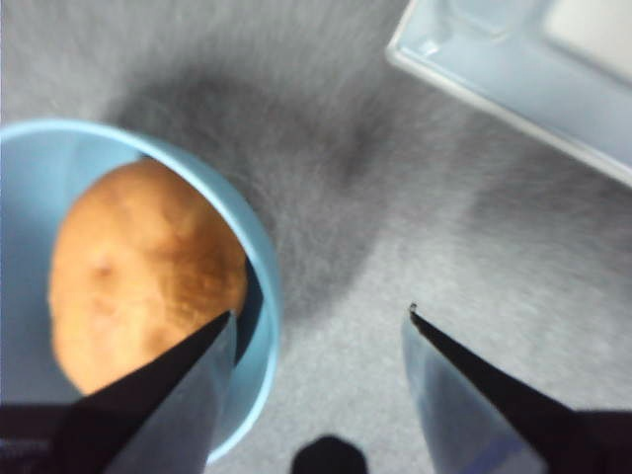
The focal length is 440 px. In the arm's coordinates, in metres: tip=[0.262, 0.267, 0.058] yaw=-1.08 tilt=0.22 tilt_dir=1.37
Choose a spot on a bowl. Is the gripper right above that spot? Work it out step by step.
Bowl: at (53, 158)
Spot straight below the gripper: (343, 272)
Error right in the image ≈ -0.091 m
Error up in the image ≈ 0.045 m
Image right, in the arm's axes = (cos(yaw), sin(yaw)) = (cos(-1.08), sin(-1.08)) = (0.471, -0.882)
Image up, in the arm's axes = (-sin(yaw), cos(yaw)) = (0.882, 0.471)
Move = error right · image right + error up · image up = -0.091 · (0.471, -0.882) + 0.045 · (0.882, 0.471) = (-0.003, 0.101) m
Target = tip + move = (0.262, 0.267) + (-0.003, 0.101) = (0.259, 0.368) m
Length of the move = √((-0.003)² + 0.101²) = 0.101 m
Lined up (within 0.02 m)? 0.101 ≥ 0.02, so no
